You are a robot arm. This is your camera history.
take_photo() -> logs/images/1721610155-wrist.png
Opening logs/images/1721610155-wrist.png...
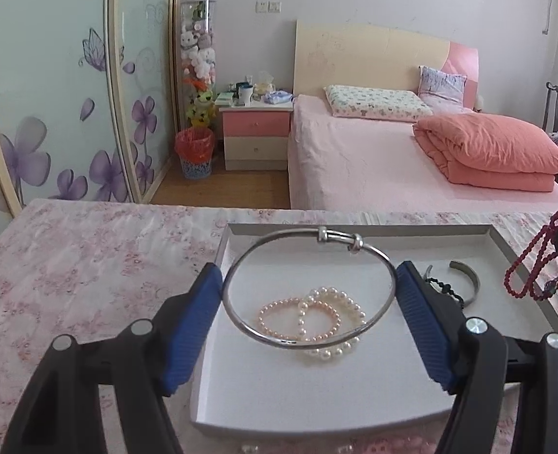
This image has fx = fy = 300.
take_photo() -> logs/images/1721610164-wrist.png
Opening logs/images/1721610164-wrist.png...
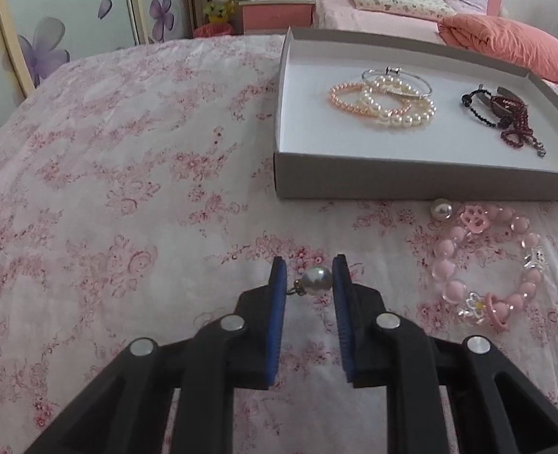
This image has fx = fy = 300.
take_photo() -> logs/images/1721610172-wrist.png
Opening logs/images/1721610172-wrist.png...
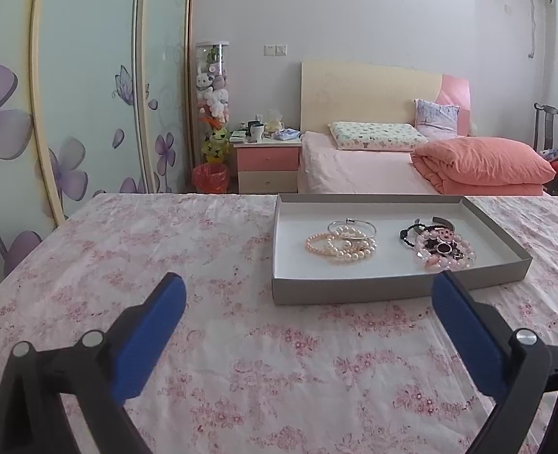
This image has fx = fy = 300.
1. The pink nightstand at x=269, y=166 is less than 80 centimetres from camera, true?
no
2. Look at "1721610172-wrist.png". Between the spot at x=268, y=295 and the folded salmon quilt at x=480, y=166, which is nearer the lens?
the spot at x=268, y=295
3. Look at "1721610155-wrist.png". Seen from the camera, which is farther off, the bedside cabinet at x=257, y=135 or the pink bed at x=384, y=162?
the bedside cabinet
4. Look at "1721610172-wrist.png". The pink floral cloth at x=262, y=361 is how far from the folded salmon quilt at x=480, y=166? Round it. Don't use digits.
one hundred thirty-two centimetres
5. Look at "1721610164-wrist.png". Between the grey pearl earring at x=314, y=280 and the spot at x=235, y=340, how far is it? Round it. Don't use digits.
six centimetres
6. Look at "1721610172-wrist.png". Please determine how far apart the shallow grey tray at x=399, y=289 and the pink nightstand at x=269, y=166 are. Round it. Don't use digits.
one hundred eighty-four centimetres
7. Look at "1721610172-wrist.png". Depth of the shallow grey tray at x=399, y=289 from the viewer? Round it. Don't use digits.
twenty-eight centimetres
